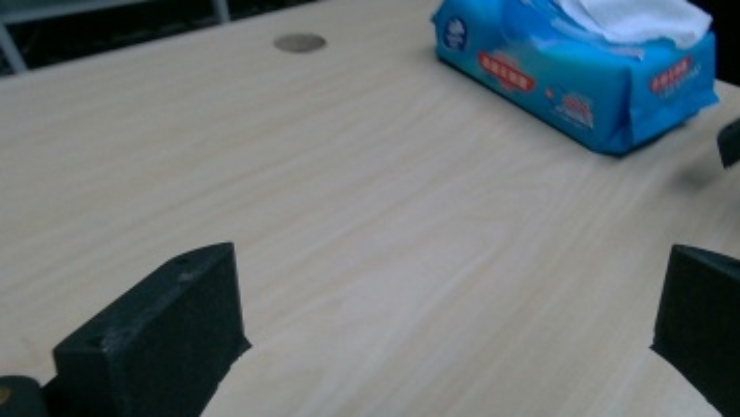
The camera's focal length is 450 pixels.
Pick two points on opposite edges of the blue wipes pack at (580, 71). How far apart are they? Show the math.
Physical size: about 22.1 cm
Edges: (436, 32), (704, 105)
Size in pixels = sqrt((704 - 436)^2 + (105 - 32)^2) = 278 px
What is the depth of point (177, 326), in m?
0.069
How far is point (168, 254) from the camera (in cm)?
23.0
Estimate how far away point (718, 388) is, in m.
0.080
